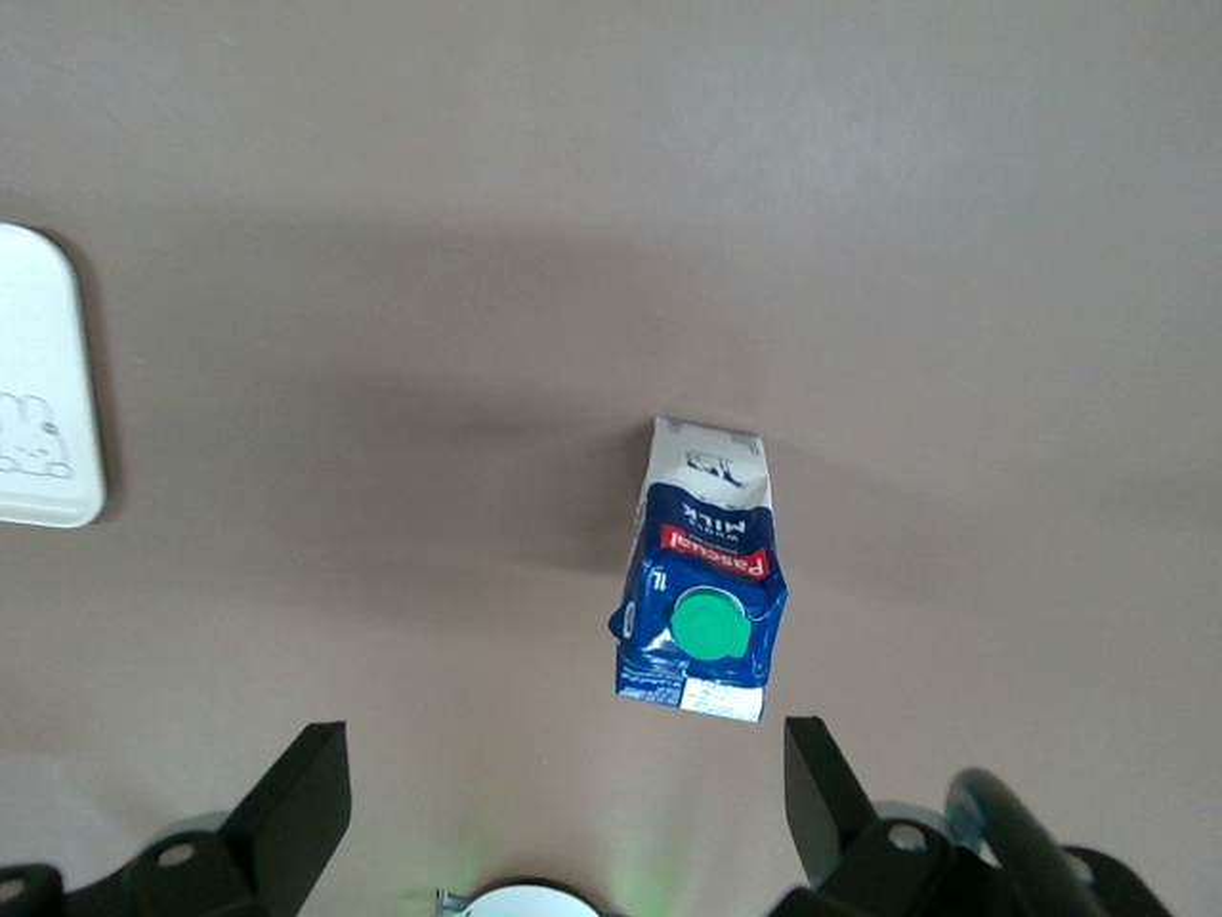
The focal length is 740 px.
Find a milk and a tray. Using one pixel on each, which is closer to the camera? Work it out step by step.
Milk: pixel (699, 581), depth ≈ 34.0 cm
Tray: pixel (42, 383), depth ≈ 52.4 cm
Compare the depths: 34.0 < 52.4
Answer: milk
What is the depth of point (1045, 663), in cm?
56.0
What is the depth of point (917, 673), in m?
0.570
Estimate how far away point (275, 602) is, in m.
0.583
